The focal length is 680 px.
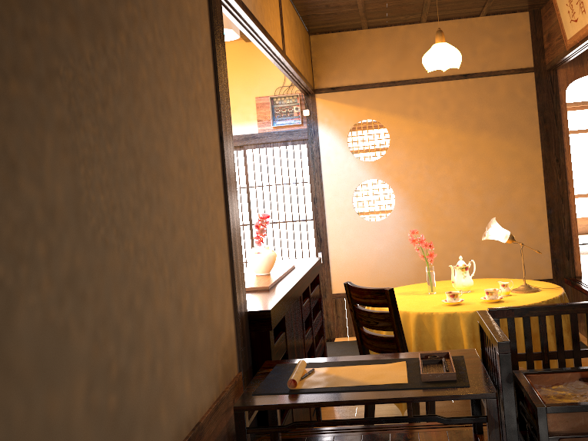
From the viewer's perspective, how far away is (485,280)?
5.12 metres

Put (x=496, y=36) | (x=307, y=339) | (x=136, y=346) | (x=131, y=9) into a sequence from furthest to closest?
(x=496, y=36) > (x=307, y=339) > (x=131, y=9) > (x=136, y=346)

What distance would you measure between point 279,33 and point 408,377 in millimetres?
2972

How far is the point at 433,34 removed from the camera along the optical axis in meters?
6.55

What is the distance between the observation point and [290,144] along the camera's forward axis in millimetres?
6825

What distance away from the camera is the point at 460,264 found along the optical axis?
15.3ft

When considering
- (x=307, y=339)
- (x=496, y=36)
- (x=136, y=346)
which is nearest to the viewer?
(x=136, y=346)

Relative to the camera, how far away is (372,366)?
2.67 m

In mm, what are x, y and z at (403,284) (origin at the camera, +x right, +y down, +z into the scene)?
(1085, 631, 6728)

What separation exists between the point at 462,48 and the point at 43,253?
583 centimetres

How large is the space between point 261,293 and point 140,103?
5.83 feet

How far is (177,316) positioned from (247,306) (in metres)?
1.07

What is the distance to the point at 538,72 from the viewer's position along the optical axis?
642 centimetres

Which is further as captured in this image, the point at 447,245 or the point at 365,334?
the point at 447,245

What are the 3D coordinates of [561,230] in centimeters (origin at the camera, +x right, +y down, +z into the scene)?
(257, 10, 648)

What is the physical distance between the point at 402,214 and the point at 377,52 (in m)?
1.62

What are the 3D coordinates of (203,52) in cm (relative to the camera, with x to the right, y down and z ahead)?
(-36, -67, 270)

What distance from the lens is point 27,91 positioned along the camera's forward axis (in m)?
1.36

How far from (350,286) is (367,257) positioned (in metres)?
3.05

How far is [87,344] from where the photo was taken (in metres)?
1.55

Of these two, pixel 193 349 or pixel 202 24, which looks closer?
pixel 193 349

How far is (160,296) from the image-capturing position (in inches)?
79.7

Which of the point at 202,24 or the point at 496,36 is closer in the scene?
the point at 202,24
